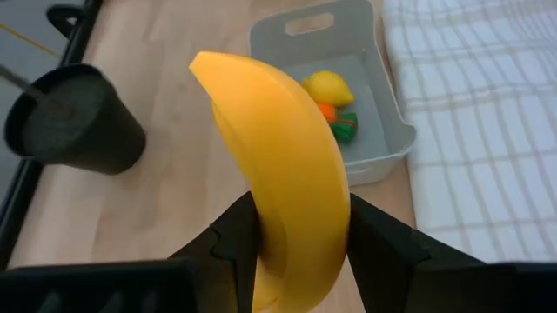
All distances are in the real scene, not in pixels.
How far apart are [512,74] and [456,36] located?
0.259 ft

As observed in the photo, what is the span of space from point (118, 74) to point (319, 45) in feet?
1.068

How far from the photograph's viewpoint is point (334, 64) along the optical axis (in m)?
0.365

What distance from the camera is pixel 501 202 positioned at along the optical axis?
25.6 cm

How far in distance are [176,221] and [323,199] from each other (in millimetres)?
281

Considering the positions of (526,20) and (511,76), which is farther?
(526,20)

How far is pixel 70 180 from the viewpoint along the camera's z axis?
37.8 centimetres

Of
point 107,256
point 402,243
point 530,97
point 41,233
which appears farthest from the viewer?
point 41,233

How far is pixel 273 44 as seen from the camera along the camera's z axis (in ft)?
1.110

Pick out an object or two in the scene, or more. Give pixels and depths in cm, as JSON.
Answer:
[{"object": "carrot", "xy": [338, 123], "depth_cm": 31.1}]

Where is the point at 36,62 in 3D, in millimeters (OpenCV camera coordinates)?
(-1470, -586, 1681)

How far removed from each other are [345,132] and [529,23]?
0.860 feet

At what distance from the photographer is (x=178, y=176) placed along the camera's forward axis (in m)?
0.350

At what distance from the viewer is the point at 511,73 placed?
0.982ft

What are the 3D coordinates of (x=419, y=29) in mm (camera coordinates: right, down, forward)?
(174, -163, 350)

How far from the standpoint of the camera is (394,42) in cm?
34.1

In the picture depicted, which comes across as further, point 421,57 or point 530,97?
point 421,57

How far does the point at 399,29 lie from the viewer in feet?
1.140
